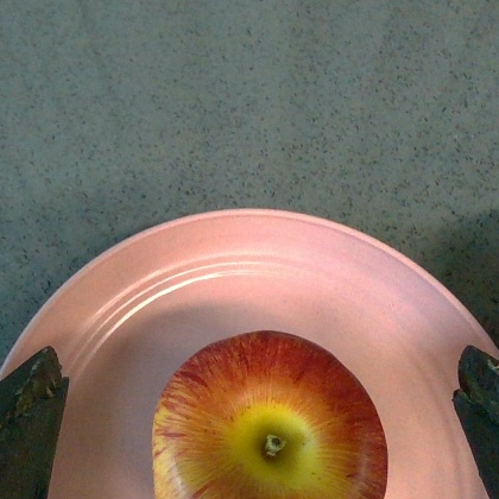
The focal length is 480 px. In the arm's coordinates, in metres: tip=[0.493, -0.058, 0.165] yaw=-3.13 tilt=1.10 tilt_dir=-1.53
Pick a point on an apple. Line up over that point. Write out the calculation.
Apple: pixel (269, 443)
Spot straight below the gripper: (246, 399)
Gap right in the image: about 0.006 m
Gap up in the image: about -0.012 m
Image right, in the arm's axes = (cos(yaw), sin(yaw)) = (cos(-3.13), sin(-3.13)) = (-1.000, -0.012)
Image up, in the arm's axes = (-sin(yaw), cos(yaw)) = (0.012, -1.000)
Move = gap right * image right + gap up * image up = 0.006 * (-1.000, -0.012) + (-0.012) * (0.012, -1.000) = (-0.006, 0.012) m
New position = tip + move = (0.493, -0.058) + (-0.006, 0.012) = (0.487, -0.046) m
Length of the move = sqrt((-0.006)^2 + 0.012^2) = 0.013 m
Lined up to begin with (within 0.02 m)? 0.013 < 0.02, so yes
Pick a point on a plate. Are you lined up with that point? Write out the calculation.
Plate: pixel (200, 279)
Spot straight below the gripper: (246, 399)
Gap right in the image: about -0.016 m
Gap up in the image: about 0.069 m
Image right, in the arm's axes = (cos(yaw), sin(yaw)) = (cos(-3.13), sin(-3.13)) = (-1.000, -0.012)
Image up, in the arm's axes = (-sin(yaw), cos(yaw)) = (0.012, -1.000)
Move = gap right * image right + gap up * image up = -0.016 * (-1.000, -0.012) + 0.069 * (0.012, -1.000) = (0.017, -0.069) m
New position = tip + move = (0.493, -0.058) + (0.017, -0.069) = (0.510, -0.127) m
Length of the move = sqrt(0.017^2 + (-0.069)^2) = 0.071 m
Lined up (within 0.02 m)? 0.071 >= 0.02, so no
